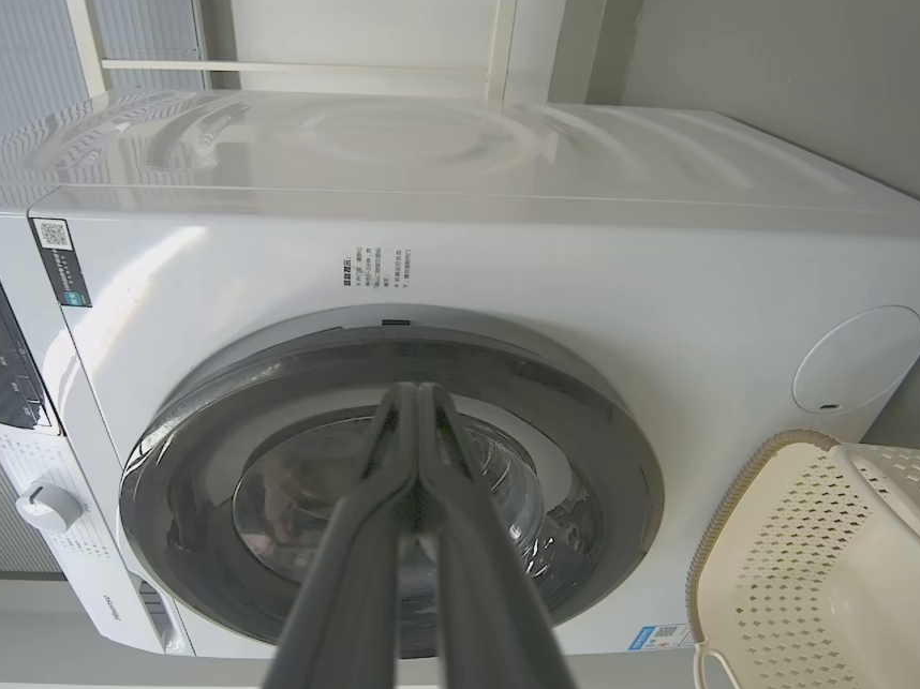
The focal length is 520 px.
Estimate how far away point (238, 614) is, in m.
0.522
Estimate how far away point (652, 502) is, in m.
0.417
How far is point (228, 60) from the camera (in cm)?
106.7
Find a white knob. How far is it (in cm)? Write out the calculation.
Position in the image: (46, 505)
Opposite edges: (28, 488), (68, 528)
Apparent span = √((68 - 28)² + (528 - 488)²) = 57 px
Actual span ≈ 5.2 cm
Depth = focal length · actual span / apparent span = 520 · 5.2 / 57 = 47.4 cm
